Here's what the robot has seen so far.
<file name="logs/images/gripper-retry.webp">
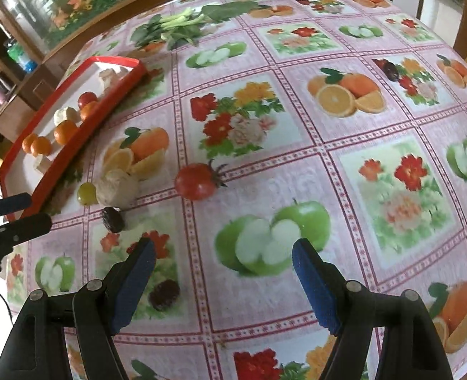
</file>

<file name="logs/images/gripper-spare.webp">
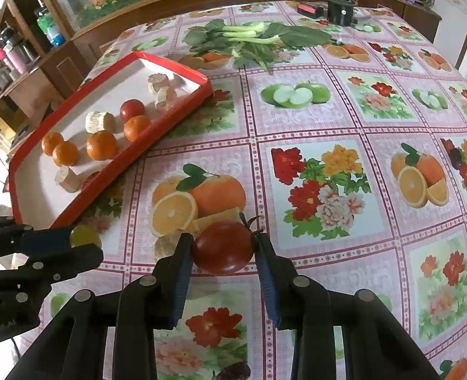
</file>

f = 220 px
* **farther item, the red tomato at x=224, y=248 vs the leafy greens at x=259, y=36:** The leafy greens.
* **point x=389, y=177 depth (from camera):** 17.8 cm.
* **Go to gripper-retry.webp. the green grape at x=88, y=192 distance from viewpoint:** 18.9 cm.
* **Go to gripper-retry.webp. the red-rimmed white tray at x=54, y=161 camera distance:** 19.8 cm.
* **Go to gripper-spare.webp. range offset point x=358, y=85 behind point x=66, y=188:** 4.2 cm.
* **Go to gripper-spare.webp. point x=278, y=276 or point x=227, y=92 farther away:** Point x=227, y=92.
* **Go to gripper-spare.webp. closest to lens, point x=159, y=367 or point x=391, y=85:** Point x=159, y=367.
